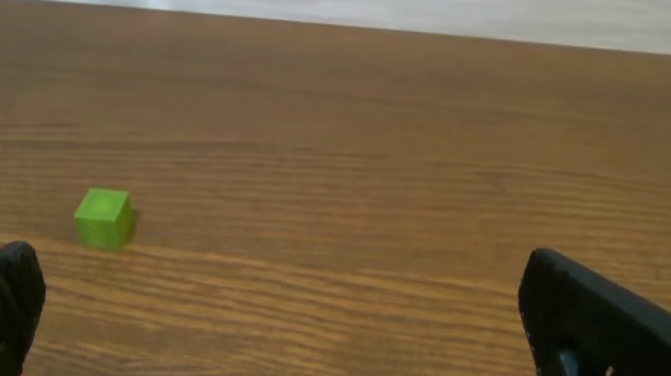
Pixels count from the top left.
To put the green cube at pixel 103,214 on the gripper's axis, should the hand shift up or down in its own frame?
down
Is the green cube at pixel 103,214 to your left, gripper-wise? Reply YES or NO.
YES
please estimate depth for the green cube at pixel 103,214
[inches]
12.2 inches
